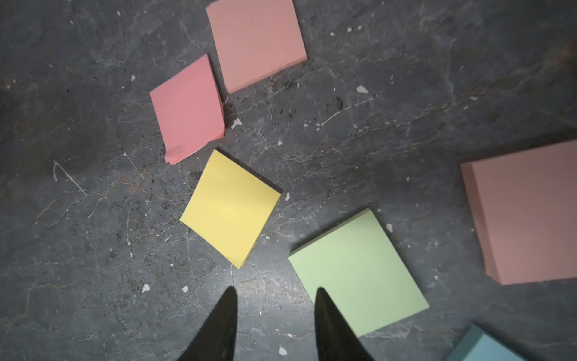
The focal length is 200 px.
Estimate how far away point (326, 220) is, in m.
0.176
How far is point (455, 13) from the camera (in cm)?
14.8
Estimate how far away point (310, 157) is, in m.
0.178
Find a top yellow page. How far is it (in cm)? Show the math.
Location: (233, 201)
Edges: (208, 242), (248, 171)
Span in the image = √((248 - 208)² + (242 - 171)²) = 81 px
Actual span ≈ 7.8 cm
Distance = focal length × actual span / span in the image = 200 × 7.8 / 81 = 19.3 cm
